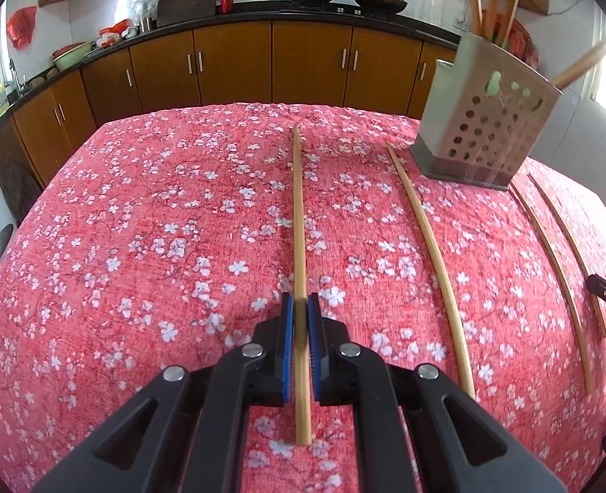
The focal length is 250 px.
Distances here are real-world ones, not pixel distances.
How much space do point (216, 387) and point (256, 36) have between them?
1315 millimetres

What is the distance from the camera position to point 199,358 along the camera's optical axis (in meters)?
0.110

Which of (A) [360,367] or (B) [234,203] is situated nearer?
(A) [360,367]

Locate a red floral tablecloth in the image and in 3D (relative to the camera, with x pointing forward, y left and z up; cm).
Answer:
[135, 239], at (15.0, 11.8, 0.4)

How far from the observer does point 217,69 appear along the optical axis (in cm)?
97.9

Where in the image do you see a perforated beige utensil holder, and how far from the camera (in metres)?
[485,123], 0.161 metres

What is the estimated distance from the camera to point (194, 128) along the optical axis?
247mm

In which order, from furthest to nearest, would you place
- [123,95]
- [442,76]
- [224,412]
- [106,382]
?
[123,95] > [442,76] > [106,382] > [224,412]

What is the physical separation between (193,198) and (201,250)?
53mm

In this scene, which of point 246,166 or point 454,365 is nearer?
point 454,365

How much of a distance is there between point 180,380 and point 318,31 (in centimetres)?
132.2

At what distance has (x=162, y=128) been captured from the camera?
250mm

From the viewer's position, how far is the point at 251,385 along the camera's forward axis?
0.068 meters

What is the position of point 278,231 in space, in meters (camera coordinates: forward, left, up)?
(0.163, 0.016, 0.009)

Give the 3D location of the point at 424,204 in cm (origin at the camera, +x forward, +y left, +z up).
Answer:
(19.1, -10.0, 3.4)

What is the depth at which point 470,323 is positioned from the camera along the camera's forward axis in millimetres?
128

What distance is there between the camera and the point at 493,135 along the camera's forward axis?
6.68 inches

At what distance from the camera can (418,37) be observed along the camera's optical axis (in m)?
0.849

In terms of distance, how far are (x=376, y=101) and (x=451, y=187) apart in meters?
1.236
